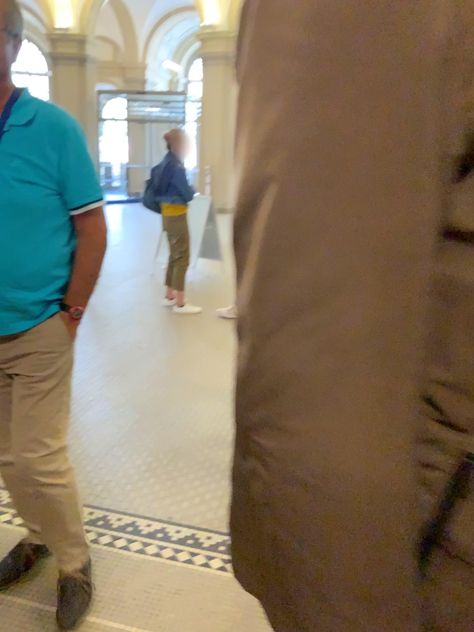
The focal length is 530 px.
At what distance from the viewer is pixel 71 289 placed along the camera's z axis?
1531 mm

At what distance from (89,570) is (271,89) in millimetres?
1819

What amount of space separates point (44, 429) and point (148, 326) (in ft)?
9.82

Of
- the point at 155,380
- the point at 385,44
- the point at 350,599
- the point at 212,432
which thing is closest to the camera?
the point at 385,44

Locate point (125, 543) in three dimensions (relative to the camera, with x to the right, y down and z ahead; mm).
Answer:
(-423, 865, 1987)

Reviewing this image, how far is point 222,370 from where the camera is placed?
3.63m

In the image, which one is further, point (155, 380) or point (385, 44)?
point (155, 380)

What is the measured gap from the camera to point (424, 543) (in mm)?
436

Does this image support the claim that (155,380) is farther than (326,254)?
Yes

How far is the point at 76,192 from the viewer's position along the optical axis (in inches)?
57.2

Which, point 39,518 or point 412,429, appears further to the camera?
point 39,518

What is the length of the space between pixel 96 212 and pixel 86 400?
1889 mm

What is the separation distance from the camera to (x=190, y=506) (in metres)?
2.19

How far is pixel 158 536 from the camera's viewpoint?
202cm

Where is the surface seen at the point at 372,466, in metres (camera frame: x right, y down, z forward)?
(0.09, 0.11, 0.37)

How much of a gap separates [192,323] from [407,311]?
14.2ft

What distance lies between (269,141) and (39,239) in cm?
120

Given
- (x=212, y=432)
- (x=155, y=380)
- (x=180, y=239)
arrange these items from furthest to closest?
(x=180, y=239)
(x=155, y=380)
(x=212, y=432)

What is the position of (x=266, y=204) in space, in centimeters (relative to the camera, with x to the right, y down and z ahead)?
(2, -8, 37)

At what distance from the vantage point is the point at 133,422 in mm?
2881

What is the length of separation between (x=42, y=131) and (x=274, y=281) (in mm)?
1251

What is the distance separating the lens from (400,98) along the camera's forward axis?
1.07ft

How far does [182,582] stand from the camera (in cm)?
180
